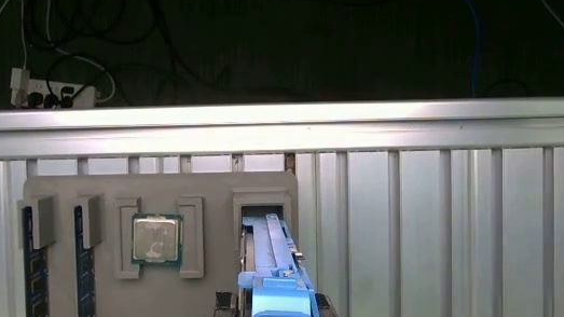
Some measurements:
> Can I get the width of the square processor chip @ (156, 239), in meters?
0.035
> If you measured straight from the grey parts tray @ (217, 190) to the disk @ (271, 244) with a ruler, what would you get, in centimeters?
12.4
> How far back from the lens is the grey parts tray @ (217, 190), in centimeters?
31.9
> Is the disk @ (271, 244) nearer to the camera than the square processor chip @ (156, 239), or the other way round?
disk
